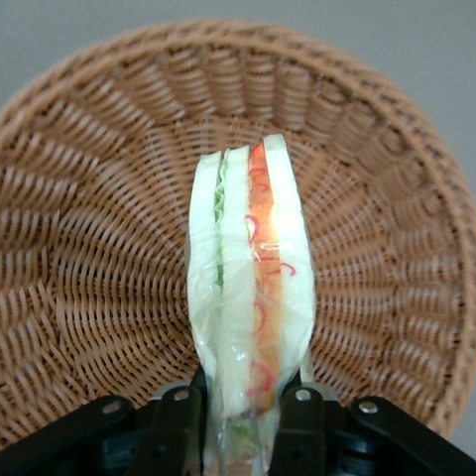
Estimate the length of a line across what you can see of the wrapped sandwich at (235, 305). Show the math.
Real size ~ 4.6 cm
Edge pixels: (189, 308), (316, 302)
Size in pixels = sqrt((316 - 189)**2 + (308 - 302)**2) = 127 px
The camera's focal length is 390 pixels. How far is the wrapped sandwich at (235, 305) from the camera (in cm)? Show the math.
Distance from the camera = focal length * real size / size in pixels = 390 * 4.6 / 127 = 14.1 cm
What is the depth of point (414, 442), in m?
0.095
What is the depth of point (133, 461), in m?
0.084
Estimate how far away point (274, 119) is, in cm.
23.8
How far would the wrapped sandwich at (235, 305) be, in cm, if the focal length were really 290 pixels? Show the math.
Distance from the camera = focal length * real size / size in pixels = 290 * 4.6 / 127 = 10.5 cm
